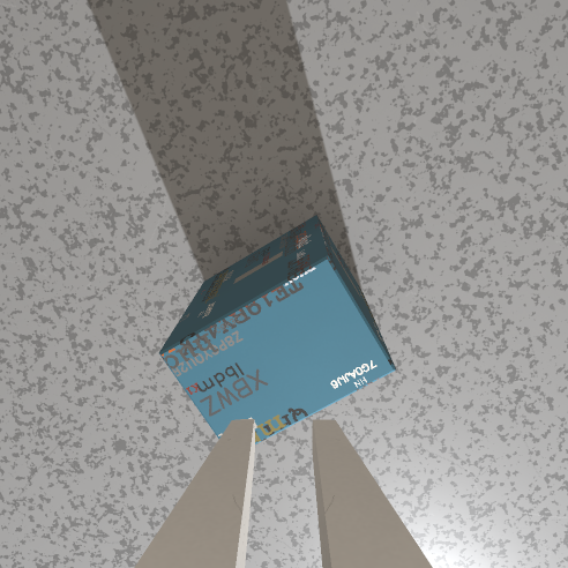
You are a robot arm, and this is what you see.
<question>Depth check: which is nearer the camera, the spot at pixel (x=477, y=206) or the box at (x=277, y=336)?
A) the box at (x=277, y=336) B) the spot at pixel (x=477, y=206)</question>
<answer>A</answer>
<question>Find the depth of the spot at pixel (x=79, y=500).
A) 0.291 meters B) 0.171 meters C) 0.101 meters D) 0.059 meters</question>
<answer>A</answer>
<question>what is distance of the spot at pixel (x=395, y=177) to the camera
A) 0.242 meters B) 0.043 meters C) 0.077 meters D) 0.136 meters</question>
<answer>A</answer>
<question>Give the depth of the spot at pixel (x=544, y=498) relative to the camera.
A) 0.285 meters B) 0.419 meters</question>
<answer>A</answer>
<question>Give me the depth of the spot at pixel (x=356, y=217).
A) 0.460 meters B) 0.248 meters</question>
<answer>B</answer>
